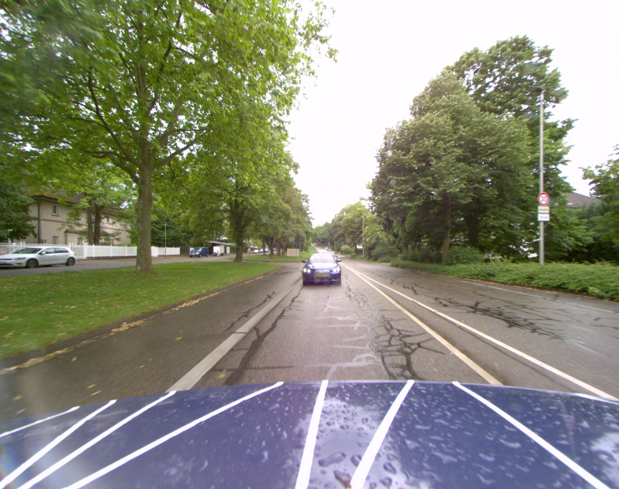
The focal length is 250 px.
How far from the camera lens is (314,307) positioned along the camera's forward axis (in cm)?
771

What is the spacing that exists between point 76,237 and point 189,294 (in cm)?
3593

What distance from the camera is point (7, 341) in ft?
16.1

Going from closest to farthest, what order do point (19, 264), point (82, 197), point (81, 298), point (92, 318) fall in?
point (92, 318) < point (81, 298) < point (19, 264) < point (82, 197)

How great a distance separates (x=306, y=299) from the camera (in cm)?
902

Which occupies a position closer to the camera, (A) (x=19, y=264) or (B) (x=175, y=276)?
(B) (x=175, y=276)

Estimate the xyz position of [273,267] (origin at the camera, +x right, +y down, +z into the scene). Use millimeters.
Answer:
(-3106, 2131, 23106)

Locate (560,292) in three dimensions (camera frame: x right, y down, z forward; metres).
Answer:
(9.86, 1.88, 9.21)

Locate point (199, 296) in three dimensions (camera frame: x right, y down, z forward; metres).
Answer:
(-3.96, 1.90, 9.51)

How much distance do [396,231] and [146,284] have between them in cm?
3539

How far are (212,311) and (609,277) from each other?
43.8 ft

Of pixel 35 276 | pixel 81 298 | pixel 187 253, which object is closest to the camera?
pixel 81 298

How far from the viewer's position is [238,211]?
2540cm

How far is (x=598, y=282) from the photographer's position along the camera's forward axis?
26.9ft

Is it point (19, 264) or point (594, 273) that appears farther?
point (19, 264)

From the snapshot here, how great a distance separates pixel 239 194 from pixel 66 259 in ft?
43.3

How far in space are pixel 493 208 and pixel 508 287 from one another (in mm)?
7530

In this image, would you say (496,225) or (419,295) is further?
(496,225)

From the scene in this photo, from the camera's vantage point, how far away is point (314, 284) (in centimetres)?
1146

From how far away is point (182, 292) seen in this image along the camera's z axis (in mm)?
9997

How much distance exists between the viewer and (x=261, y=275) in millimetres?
17337

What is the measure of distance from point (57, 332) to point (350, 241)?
2399 inches

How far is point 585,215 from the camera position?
886 inches
